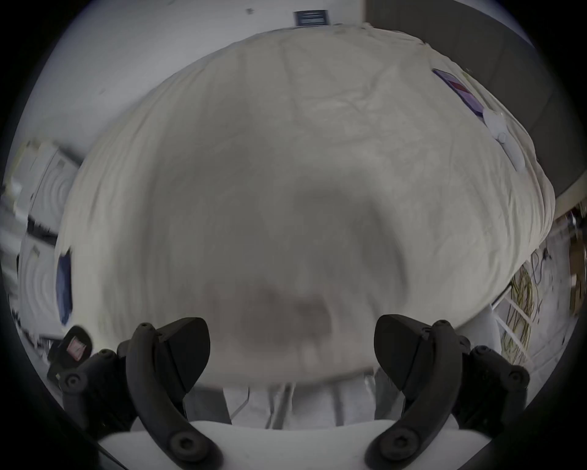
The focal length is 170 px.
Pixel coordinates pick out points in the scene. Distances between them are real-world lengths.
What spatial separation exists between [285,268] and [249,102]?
0.685 feet

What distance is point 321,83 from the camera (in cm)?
17.0

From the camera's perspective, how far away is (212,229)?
0.447 feet

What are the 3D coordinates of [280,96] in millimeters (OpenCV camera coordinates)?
(-16, -173, 171)

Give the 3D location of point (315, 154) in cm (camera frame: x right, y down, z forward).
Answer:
(1.9, -7.1, 14.2)

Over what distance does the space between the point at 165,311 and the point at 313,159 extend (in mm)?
195

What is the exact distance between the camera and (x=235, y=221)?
0.14 meters

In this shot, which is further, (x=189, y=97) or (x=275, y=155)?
(x=189, y=97)

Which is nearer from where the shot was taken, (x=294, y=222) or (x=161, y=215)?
(x=294, y=222)

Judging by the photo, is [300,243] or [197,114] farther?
[197,114]

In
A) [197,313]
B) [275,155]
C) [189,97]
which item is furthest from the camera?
[189,97]

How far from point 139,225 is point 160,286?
8.7 cm

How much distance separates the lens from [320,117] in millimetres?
152

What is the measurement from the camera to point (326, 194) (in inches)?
5.18

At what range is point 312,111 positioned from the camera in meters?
0.16

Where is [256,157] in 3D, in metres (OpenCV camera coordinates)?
(-0.035, -0.073, 0.149)

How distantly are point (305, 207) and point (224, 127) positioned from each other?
0.15 m

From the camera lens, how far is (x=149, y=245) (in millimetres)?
145

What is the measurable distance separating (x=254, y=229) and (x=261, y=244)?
0.01 meters

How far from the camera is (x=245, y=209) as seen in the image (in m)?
0.14

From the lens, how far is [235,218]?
135 mm

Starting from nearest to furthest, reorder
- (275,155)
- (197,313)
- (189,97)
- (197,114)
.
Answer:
(197,313), (275,155), (197,114), (189,97)

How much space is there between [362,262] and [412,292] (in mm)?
52
